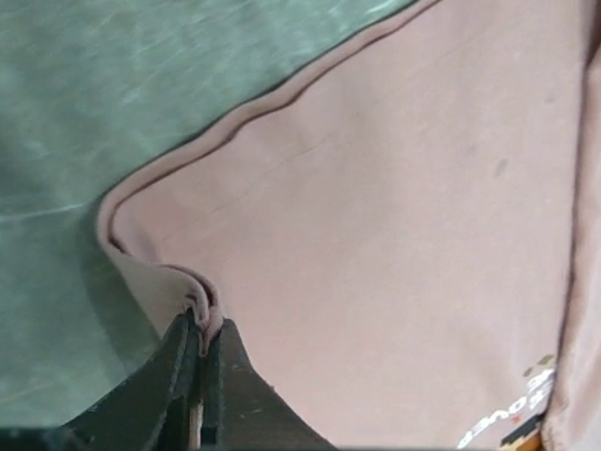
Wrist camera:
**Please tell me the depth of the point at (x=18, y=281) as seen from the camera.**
Somewhere near 161 millimeters.

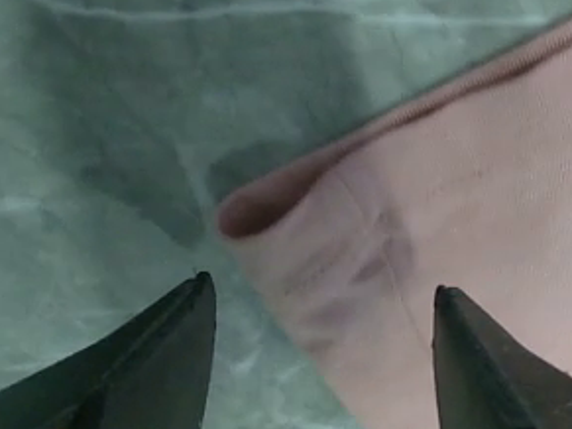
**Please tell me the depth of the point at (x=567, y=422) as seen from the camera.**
Somewhere near 80 millimeters.

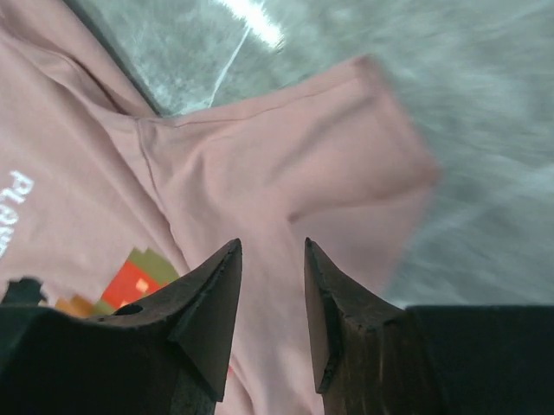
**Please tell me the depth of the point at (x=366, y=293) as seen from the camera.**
Somewhere near 89 millimeters.

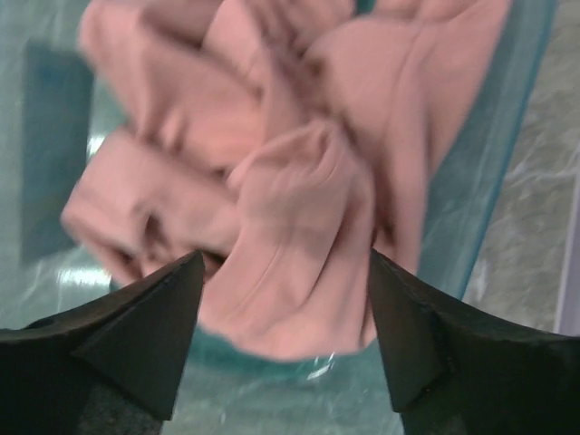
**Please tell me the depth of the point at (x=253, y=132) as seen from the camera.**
Somewhere near 179 millimeters.

